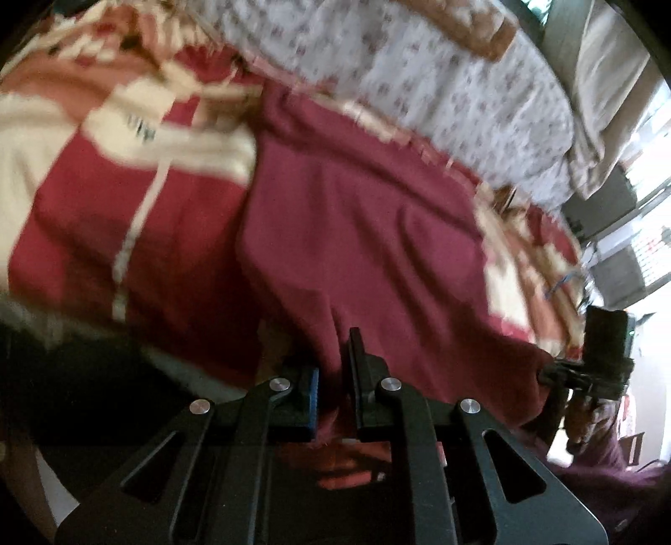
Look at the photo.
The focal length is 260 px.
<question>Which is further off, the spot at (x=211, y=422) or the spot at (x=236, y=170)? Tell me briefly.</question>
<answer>The spot at (x=236, y=170), I'd say.</answer>
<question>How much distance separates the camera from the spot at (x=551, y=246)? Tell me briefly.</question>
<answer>Looks like 56.2 centimetres.</answer>
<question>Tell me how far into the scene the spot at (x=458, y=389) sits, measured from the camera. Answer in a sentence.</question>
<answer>It's roughly 20.6 centimetres from the lens.</answer>
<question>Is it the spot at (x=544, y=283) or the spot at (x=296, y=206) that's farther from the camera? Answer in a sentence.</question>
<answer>The spot at (x=544, y=283) is further.</answer>
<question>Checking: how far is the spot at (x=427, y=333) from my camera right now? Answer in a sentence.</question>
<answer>The camera is 23.4 centimetres from the spot at (x=427, y=333).</answer>
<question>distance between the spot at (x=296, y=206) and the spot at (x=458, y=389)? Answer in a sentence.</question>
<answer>I'd say 23.2 centimetres.</answer>
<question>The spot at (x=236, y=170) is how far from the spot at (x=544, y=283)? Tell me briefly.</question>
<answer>Estimated: 72.4 centimetres.</answer>
